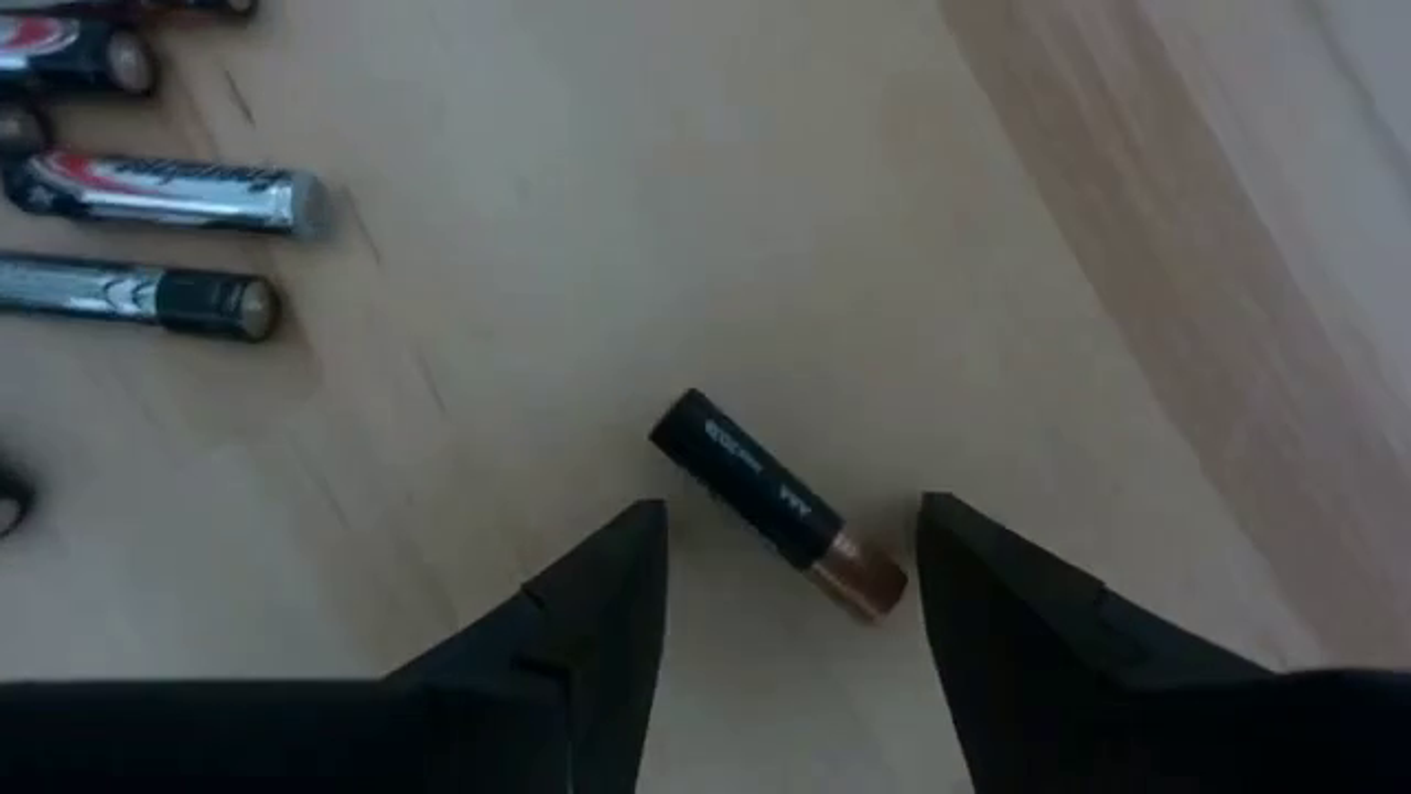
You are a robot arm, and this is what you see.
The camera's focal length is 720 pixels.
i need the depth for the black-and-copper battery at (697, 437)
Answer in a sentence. The black-and-copper battery at (697, 437) sits about 10.3 cm away.
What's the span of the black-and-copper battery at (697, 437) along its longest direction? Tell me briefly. Estimated 4.4 cm.
